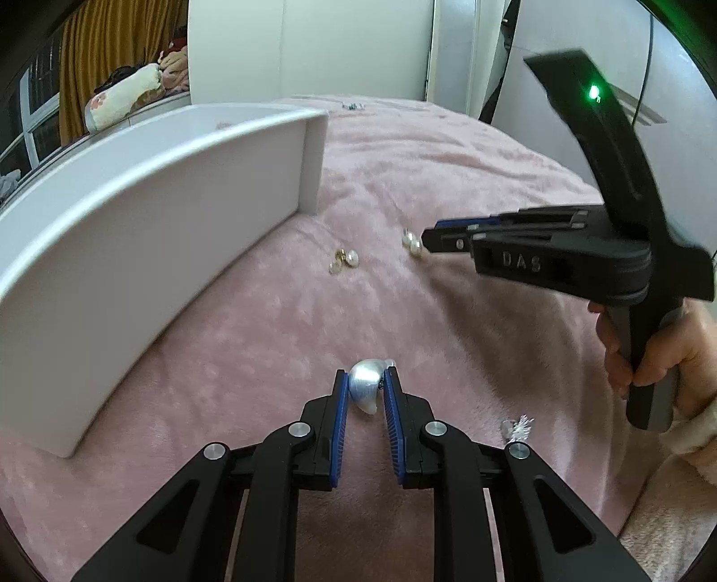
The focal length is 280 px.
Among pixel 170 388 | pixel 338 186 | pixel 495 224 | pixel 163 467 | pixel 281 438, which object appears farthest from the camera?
pixel 338 186

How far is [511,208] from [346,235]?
20.1 centimetres

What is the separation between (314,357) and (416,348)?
0.194 ft

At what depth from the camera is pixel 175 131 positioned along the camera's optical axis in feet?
0.636

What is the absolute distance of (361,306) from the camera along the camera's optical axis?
17.2 cm

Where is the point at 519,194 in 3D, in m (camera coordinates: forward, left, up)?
(0.293, -0.206, 0.149)

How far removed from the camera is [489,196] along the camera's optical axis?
10.94 inches

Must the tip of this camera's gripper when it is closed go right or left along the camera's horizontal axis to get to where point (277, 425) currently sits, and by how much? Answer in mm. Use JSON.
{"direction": "left", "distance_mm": 39}

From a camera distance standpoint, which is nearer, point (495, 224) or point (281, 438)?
point (281, 438)

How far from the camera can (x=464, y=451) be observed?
0.206 ft

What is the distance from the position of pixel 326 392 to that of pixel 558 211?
0.173m

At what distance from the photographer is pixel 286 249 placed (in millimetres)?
196

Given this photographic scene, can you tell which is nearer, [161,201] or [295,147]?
[161,201]

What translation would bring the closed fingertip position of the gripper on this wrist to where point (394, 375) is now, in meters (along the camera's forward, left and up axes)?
(-0.021, -0.014, 0.008)

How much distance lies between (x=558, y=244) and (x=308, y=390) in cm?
13.0

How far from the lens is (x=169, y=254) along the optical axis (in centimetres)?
11.7

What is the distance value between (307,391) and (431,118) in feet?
2.047

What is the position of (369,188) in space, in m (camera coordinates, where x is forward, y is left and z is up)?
(0.261, -0.009, 0.122)

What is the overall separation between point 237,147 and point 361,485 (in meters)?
0.184

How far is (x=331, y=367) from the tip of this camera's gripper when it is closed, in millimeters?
20

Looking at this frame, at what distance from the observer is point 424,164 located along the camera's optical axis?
312mm

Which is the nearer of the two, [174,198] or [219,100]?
[174,198]

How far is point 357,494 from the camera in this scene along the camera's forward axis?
0.344 feet

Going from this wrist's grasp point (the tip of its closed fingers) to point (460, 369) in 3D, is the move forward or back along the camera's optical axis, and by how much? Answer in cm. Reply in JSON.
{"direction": "forward", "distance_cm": 2.3}

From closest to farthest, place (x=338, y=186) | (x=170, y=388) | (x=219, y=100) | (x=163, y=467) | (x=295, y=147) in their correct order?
(x=163, y=467), (x=170, y=388), (x=295, y=147), (x=338, y=186), (x=219, y=100)

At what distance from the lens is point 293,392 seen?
13.1 centimetres

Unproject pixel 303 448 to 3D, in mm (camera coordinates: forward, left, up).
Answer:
(70, 16, -40)
